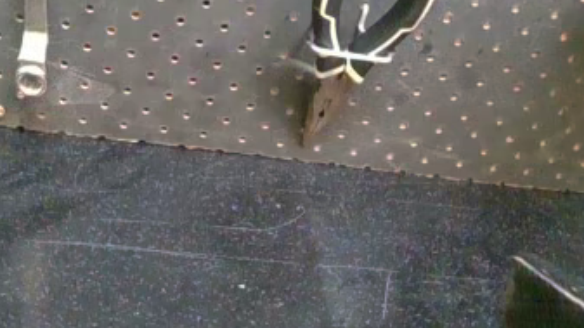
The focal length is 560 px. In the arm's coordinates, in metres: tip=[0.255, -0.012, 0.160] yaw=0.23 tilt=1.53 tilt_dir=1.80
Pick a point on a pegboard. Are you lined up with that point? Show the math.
Pegboard: pixel (565, 84)
Spot straight below the gripper: below the picture
Gap right in the picture ~ 0.228 m
Gap up in the picture ~ 0.272 m
Picture right, in the arm's axes = (cos(yaw), sin(yaw)) = (cos(0.23), sin(0.23)) = (0.974, 0.228)
Picture up, in the arm's axes = (-sin(yaw), cos(yaw)) = (-0.228, 0.974)
Move = gap right * picture right + gap up * picture up = 0.228 * (0.974, 0.228) + 0.272 * (-0.228, 0.974) = (0.160, 0.317) m
Target = tip + move = (0.255, -0.012) + (0.160, 0.317) = (0.415, 0.305) m
Length of the move = sqrt(0.160**2 + 0.317**2) = 0.355 m
Lined up (within 0.02 m)? 0.355 >= 0.02, so no
